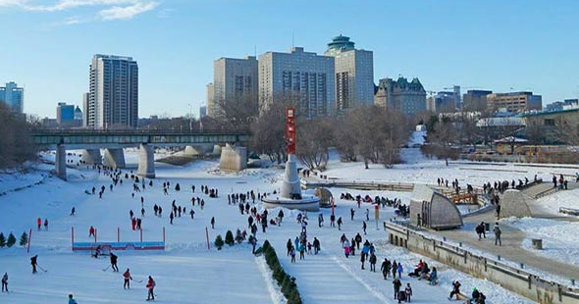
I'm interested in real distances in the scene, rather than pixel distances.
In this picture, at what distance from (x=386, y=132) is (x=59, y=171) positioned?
44.6m

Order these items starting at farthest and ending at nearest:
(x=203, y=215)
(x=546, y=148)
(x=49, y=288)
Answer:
(x=546, y=148), (x=203, y=215), (x=49, y=288)

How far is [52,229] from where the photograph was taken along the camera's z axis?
36.5m

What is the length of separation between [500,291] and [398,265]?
4.18 meters

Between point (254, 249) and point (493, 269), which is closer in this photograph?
point (493, 269)

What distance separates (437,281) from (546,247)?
6.06 m

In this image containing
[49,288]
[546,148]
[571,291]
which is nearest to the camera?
[571,291]

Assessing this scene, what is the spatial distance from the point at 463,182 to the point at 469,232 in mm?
30669

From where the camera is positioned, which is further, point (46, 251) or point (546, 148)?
point (546, 148)

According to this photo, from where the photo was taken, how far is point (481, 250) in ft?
84.3

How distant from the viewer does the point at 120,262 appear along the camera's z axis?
92.3ft

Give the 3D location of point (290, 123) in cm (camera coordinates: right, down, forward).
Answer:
(11, -243, 4855)

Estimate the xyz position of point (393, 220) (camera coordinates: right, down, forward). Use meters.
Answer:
(6.30, 4.15, 35.95)

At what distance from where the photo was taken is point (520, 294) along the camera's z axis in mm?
21368

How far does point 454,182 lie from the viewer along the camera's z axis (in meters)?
54.0

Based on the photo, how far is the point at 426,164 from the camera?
250 feet

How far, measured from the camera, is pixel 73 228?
116ft

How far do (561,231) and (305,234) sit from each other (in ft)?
43.4

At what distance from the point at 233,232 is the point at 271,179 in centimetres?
3701

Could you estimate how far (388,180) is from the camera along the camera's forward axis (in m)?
64.0

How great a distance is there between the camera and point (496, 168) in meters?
67.6

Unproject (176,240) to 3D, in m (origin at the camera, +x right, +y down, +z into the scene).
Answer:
(-6.49, 5.08, 33.05)

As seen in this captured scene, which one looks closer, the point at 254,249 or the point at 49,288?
the point at 49,288
